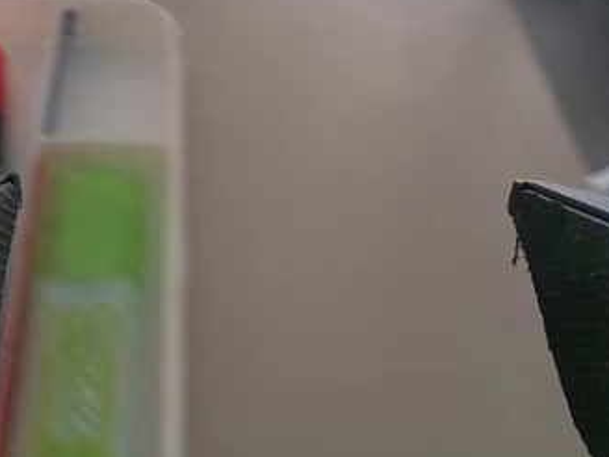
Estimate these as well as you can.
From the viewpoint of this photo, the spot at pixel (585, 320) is 0.089 m away.
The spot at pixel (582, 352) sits 0.089 m from the camera.
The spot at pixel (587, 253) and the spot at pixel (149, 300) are 0.117 m apart.
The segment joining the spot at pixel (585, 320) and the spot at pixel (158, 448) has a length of 0.102 m.
